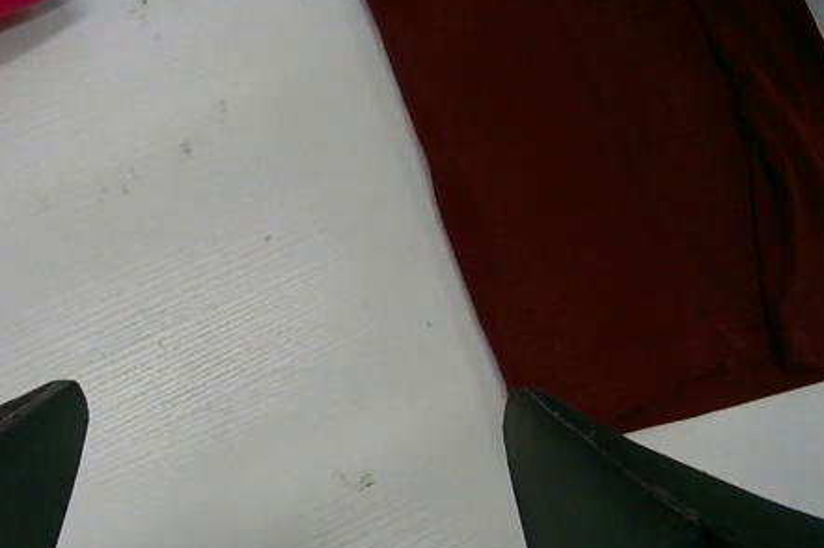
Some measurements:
Q1. lateral offset of the maroon cloth at pixel (673, 241) from the gripper fingers?
1) 0.197 m to the right
2) 0.197 m to the left
A1. 1

Q2. Estimate how far from the lens the maroon cloth at pixel (673, 241) is.
1) 0.394 m
2) 0.806 m
A2. 1

